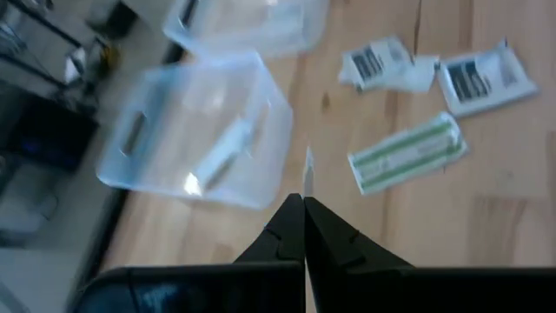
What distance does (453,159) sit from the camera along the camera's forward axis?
217 millimetres

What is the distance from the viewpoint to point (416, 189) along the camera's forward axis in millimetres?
222

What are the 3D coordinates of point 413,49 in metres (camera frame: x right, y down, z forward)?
(0.127, -0.105, 0.268)

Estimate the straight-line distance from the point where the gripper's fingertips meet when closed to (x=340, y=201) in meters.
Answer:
0.146

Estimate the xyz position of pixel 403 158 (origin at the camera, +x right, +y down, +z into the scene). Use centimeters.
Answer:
(10.3, -0.1, 23.5)

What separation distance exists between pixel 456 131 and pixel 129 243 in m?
0.382

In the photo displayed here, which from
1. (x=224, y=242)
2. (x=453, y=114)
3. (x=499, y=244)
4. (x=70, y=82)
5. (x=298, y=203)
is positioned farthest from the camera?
(x=70, y=82)

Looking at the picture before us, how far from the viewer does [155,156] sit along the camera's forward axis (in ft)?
1.296

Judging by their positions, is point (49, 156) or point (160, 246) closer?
point (160, 246)

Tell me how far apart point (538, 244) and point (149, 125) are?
0.453 metres

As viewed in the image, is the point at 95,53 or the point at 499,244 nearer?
the point at 499,244

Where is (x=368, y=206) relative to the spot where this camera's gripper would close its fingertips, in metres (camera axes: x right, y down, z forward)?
(0.064, 0.020, 0.126)

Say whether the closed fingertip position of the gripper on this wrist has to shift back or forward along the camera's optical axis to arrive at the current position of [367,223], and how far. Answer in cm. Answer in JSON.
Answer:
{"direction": "forward", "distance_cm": 12.1}

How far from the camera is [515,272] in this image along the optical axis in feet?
0.118

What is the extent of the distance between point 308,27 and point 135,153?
0.993 feet

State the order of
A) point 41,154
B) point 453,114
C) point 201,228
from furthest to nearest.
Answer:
1. point 41,154
2. point 201,228
3. point 453,114

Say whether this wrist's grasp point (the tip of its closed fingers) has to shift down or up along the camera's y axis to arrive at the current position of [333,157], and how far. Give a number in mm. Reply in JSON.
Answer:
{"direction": "up", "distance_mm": 21}

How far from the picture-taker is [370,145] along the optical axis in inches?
9.97

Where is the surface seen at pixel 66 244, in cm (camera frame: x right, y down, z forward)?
(-132.7, 52.8, 172.9)

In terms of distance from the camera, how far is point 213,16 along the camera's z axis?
45.2cm

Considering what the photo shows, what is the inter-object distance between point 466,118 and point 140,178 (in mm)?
389

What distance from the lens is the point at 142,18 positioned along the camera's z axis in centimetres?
234.0

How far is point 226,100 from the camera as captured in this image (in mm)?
367

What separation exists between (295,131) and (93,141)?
220.4 centimetres

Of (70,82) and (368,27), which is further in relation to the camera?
(70,82)

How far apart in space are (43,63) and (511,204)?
3.388 m

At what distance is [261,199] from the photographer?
0.928 feet
